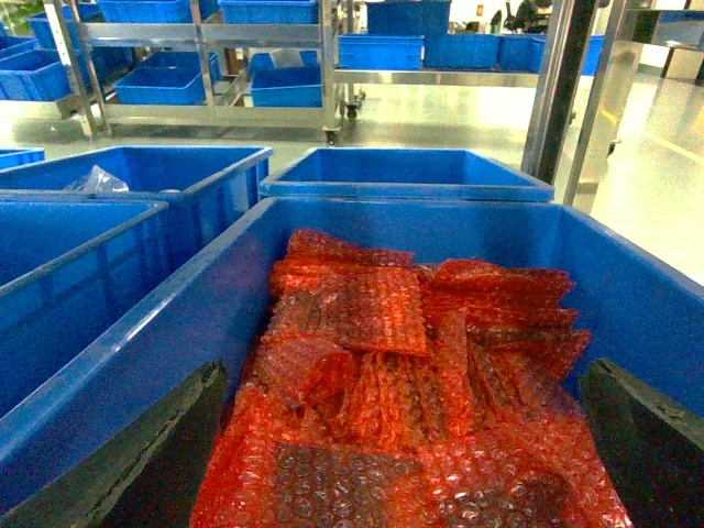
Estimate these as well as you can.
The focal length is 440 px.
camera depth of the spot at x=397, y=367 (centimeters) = 34.1
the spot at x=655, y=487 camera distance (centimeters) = 7.9
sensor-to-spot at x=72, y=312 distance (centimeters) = 34.9
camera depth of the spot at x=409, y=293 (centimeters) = 41.3
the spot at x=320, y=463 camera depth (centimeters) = 23.6
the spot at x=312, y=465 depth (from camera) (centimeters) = 23.3
